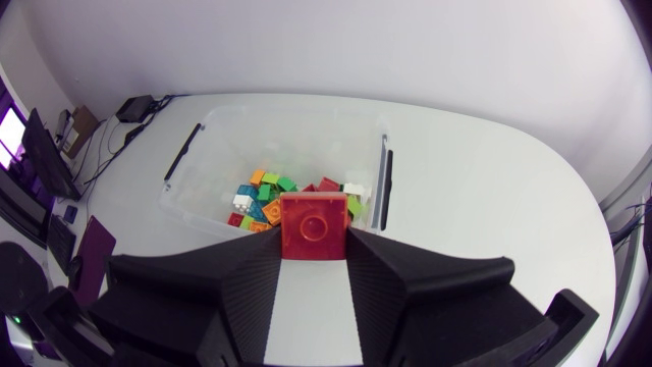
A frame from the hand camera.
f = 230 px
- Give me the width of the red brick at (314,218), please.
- 3.3 cm
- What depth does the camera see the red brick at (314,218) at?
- 10.8 cm
